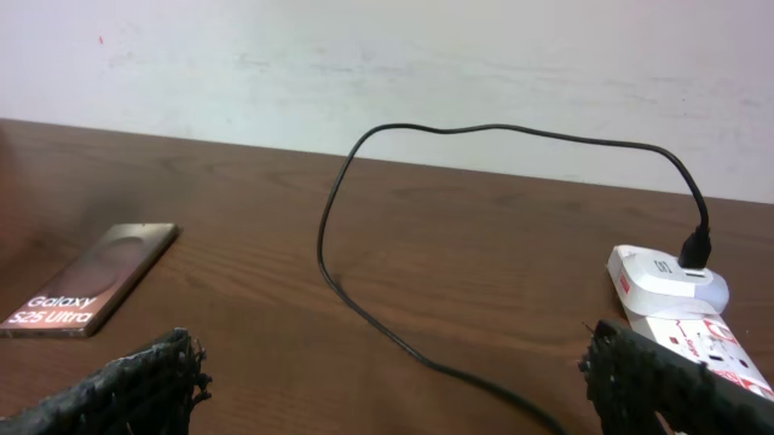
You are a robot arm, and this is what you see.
Q: Distance from the end of the fingers to the phone, please. [inches] Tell me briefly.
A: roughly 14.1 inches
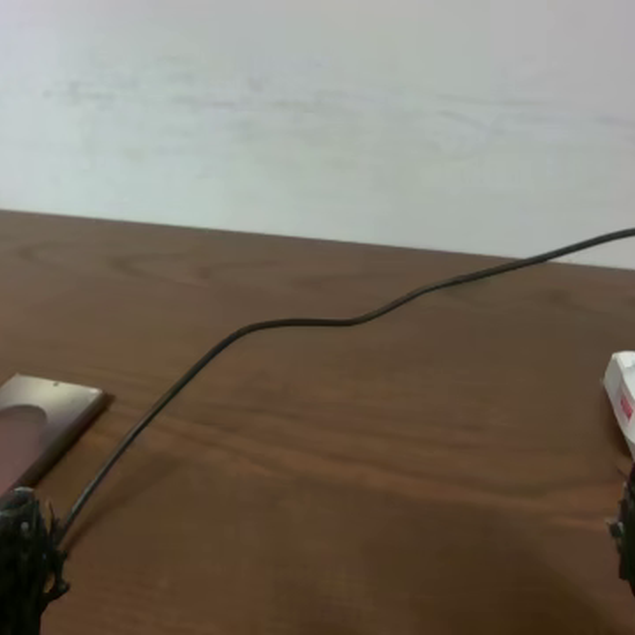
Q: Distance from the end of the fingers to the phone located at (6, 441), please. [inches] Tell me briefly.
A: roughly 11.8 inches
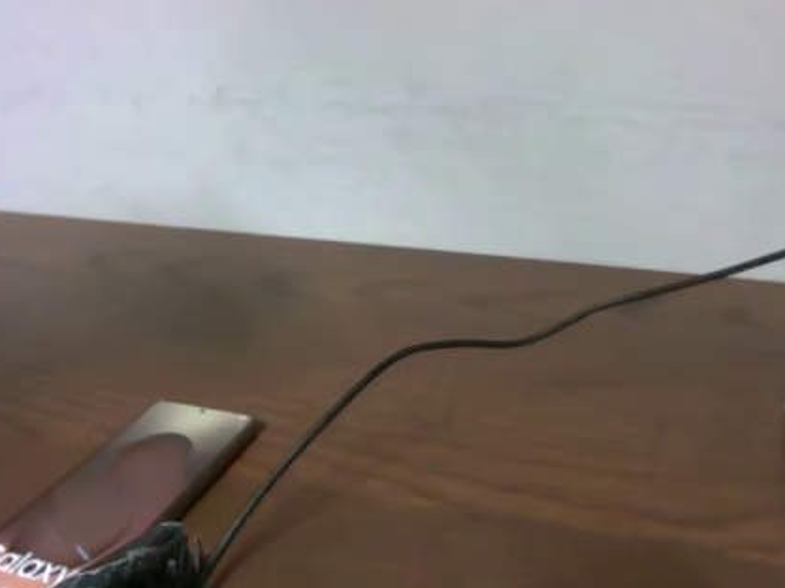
Q: Distance from the end of the fingers to the phone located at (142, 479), please. [inches] Tell me briefly.
A: roughly 11.7 inches
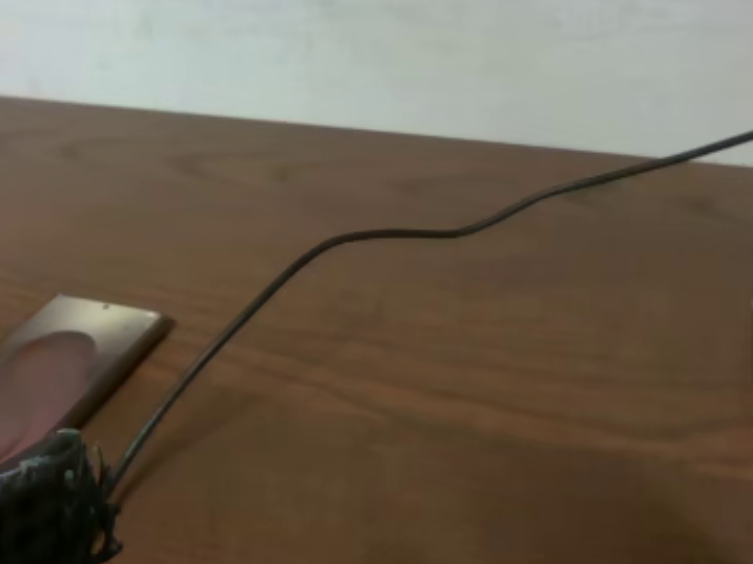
Q: Distance from the end of the fingers to the phone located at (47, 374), please. [inches] Tell me briefly.
A: roughly 11.8 inches
